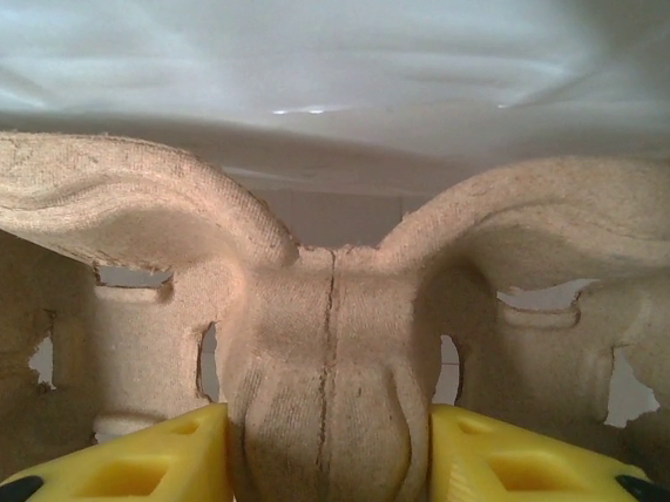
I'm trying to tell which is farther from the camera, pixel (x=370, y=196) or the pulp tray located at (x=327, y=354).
pixel (x=370, y=196)
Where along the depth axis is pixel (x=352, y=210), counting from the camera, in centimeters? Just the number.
29.9
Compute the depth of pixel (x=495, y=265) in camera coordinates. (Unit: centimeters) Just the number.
10.1
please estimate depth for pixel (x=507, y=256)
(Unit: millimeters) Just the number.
96
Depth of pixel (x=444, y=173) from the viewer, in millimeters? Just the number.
294
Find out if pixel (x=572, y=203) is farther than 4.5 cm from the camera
yes
